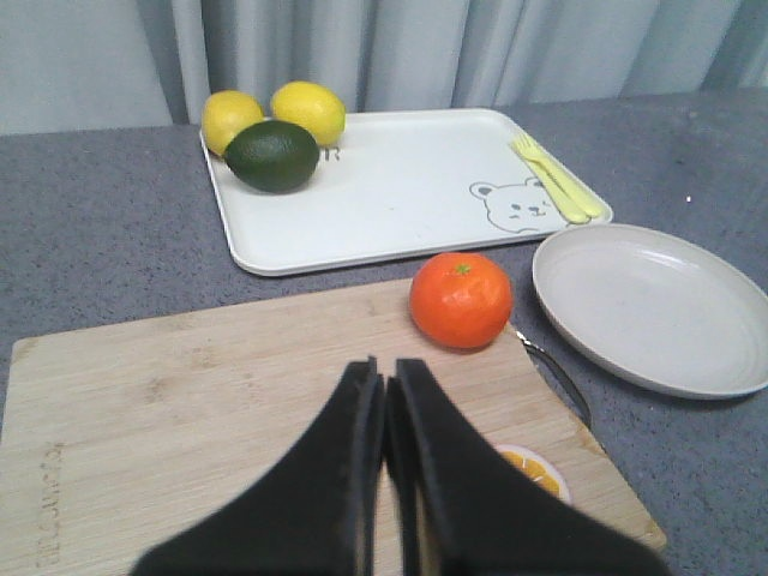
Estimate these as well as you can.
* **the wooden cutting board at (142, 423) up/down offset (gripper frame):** 13.1 cm down
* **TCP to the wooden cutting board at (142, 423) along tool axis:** 19.0 cm
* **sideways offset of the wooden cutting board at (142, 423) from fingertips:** 13.5 cm left
